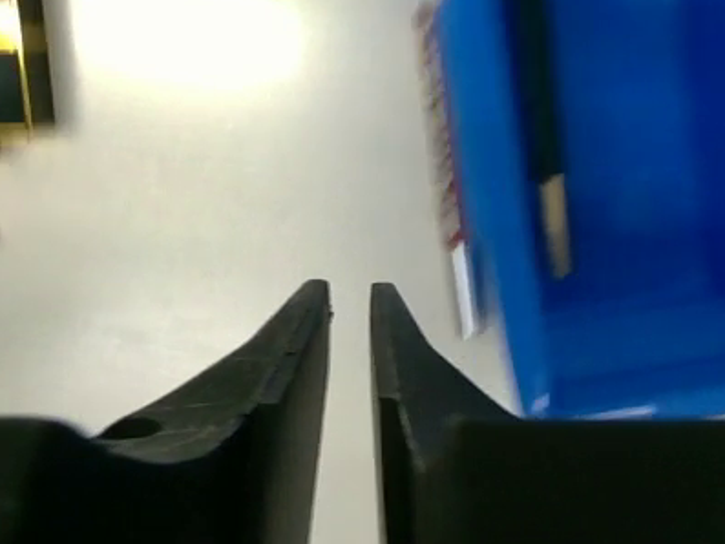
[request] Estimate, in the real 3D scene, the distance from the spot at pixel (64, 101) to the black pencil located at (534, 128). Report lengths in metres. No need to be exact.
[reply] ~0.18m
[request] Which has the larger distance to the camera, the spot at pixel (274, 446) or the black pencil located at (534, 128)?
[reply] The black pencil located at (534, 128)
[request] If I'm looking through this camera, how far away is the spot at pixel (64, 101)? Report lengths in metres. No need to be exact.
[reply] ~0.28m
